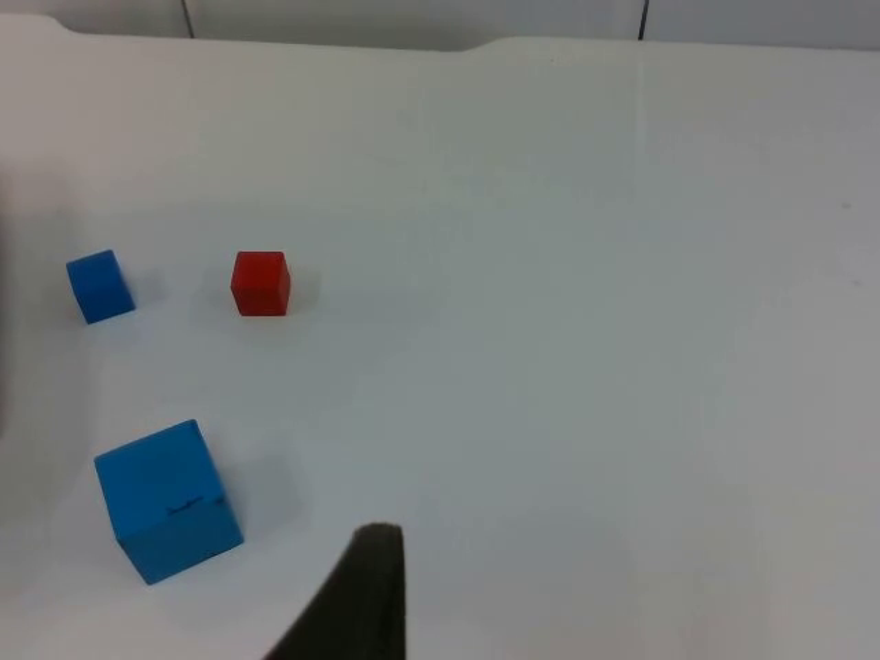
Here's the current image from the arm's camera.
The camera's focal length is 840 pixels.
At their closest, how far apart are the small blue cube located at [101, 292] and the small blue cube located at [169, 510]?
13.7 cm.
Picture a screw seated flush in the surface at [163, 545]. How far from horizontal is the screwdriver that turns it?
1 degree.
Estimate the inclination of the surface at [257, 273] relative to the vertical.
87 degrees.
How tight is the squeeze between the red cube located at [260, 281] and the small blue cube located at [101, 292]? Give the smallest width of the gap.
6.5 cm.
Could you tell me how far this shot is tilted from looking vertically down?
42 degrees.
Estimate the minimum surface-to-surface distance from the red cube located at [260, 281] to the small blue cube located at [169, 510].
11.4 cm.
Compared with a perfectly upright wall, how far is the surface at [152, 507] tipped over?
88 degrees.
